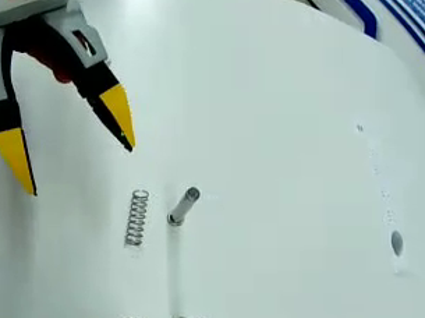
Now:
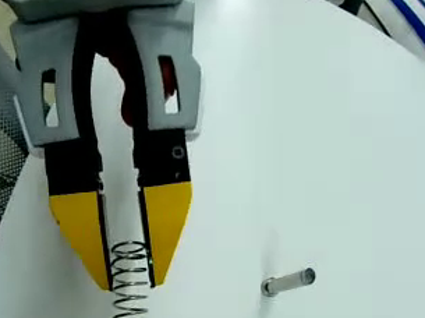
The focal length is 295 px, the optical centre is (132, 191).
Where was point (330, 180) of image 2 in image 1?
[224, 127]
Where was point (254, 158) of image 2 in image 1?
[148, 120]
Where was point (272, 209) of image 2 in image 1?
[168, 157]
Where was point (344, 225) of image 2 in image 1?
[243, 161]
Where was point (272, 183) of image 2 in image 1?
[166, 137]
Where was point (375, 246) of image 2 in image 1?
[280, 174]
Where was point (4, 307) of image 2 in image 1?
out of view
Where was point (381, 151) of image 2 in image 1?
[278, 96]
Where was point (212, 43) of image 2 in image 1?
[108, 35]
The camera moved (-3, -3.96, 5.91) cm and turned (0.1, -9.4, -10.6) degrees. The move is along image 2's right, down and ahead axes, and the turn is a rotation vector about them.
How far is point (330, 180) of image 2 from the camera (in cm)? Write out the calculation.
In image 1: (224, 127)
Lens distortion: too large to triangulate
Depth by eye ≈ 26.0 cm
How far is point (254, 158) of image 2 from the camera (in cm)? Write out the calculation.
In image 1: (148, 120)
Lens distortion: too large to triangulate
Depth by eye ≈ 26.4 cm
